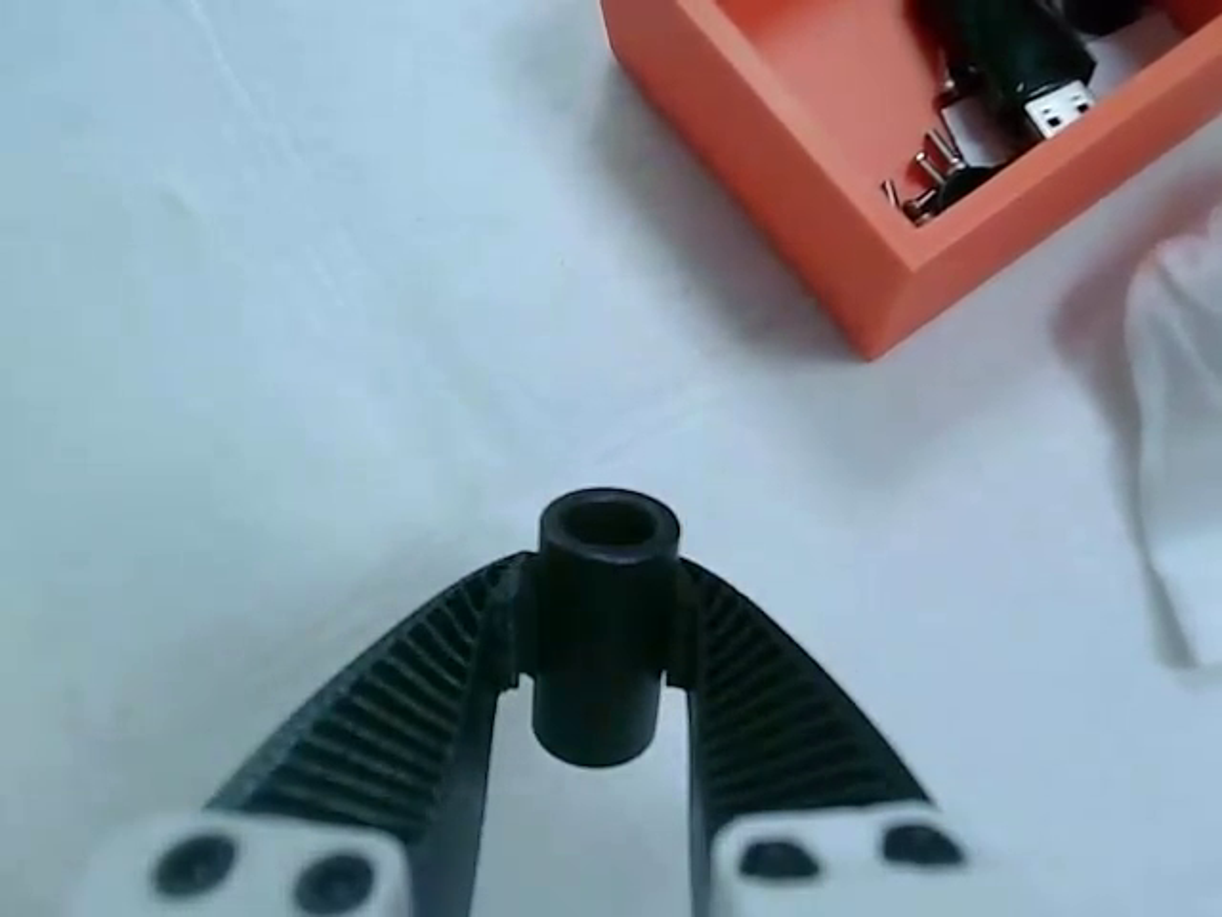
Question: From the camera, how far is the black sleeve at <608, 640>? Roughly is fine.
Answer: 12 cm

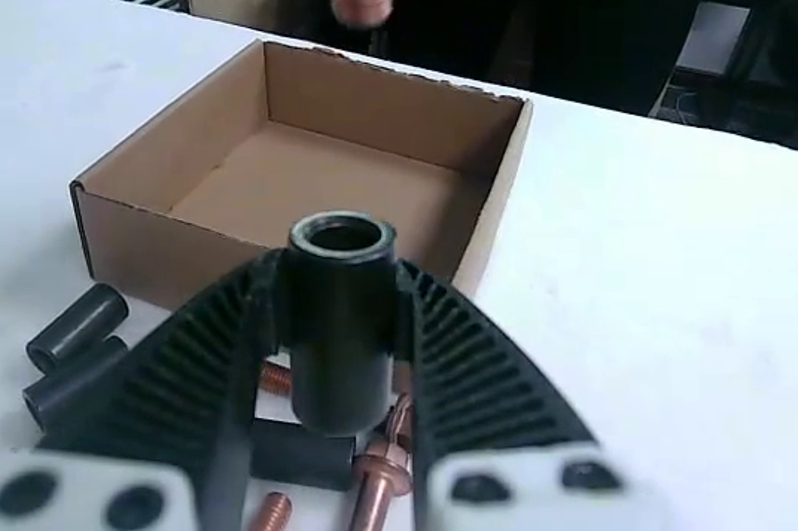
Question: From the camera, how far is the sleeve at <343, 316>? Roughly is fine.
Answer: 12 cm

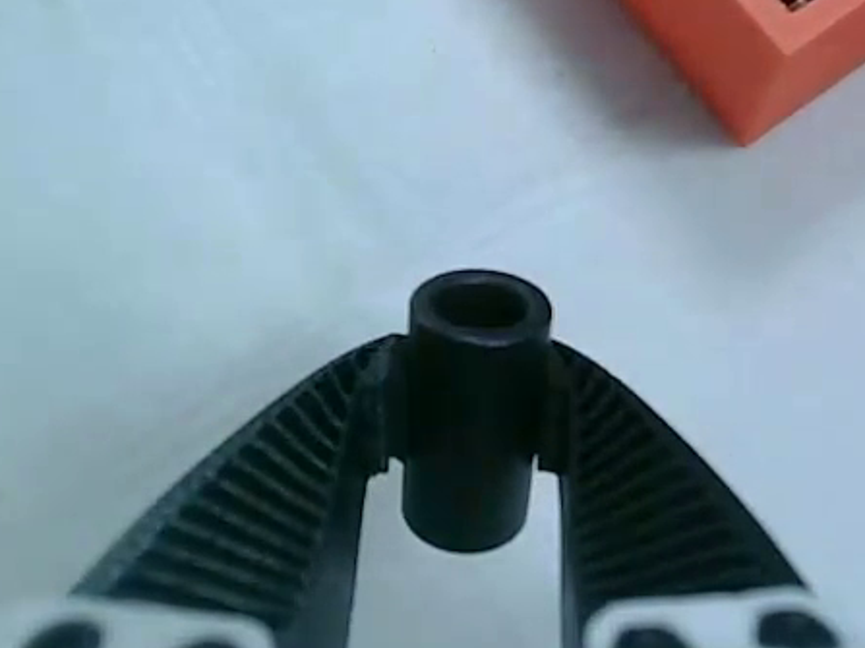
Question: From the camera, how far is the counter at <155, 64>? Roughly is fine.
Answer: 22 cm

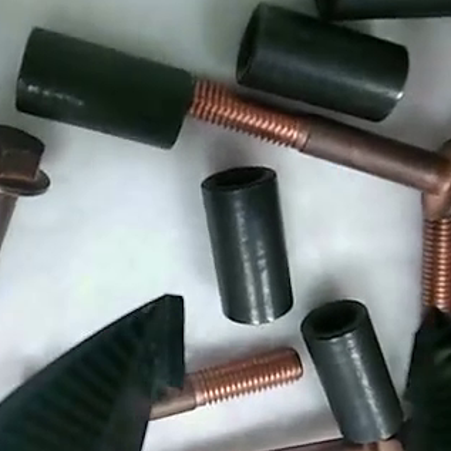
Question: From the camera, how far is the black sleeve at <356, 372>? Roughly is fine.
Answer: 16 cm

